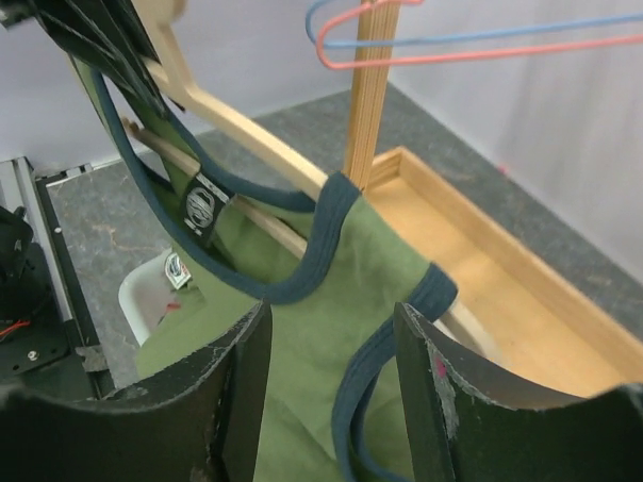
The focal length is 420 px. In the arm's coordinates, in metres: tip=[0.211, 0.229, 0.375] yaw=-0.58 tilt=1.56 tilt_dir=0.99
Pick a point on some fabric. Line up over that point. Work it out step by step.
Fabric: pixel (317, 436)
Where the gripper would land: (313, 469)
Offset right in the image ≈ 0.002 m
Offset up in the image ≈ 0.017 m
Image right, in the arm's axes = (cos(yaw), sin(yaw)) = (cos(-0.58), sin(-0.58)) = (0.836, -0.548)
Image up, in the arm's axes = (-sin(yaw), cos(yaw)) = (0.548, 0.836)
Move = offset right × image right + offset up × image up = 0.002 × (0.836, -0.548) + 0.017 × (0.548, 0.836) = (0.011, 0.013) m
Goal = tip + move = (0.211, 0.229) + (0.011, 0.013) = (0.222, 0.242) m
Length of the move = √(0.011² + 0.013²) = 0.017 m
Lined up already (within 0.02 m)? 0.017 < 0.02, so yes
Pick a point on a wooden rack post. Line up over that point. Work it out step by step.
Wooden rack post: pixel (377, 23)
Where the gripper would land: (313, 469)
Offset right in the image ≈ 0.052 m
Offset up in the image ≈ 0.415 m
Image right, in the arm's axes = (cos(yaw), sin(yaw)) = (cos(-0.58), sin(-0.58)) = (0.836, -0.548)
Image up, in the arm's axes = (-sin(yaw), cos(yaw)) = (0.548, 0.836)
Move = offset right × image right + offset up × image up = 0.052 × (0.836, -0.548) + 0.415 × (0.548, 0.836) = (0.271, 0.318) m
Goal = tip + move = (0.211, 0.229) + (0.271, 0.318) = (0.482, 0.547) m
Length of the move = √(0.271² + 0.318²) = 0.418 m
Lined up already (within 0.02 m)? 0.418 ≥ 0.02, so no
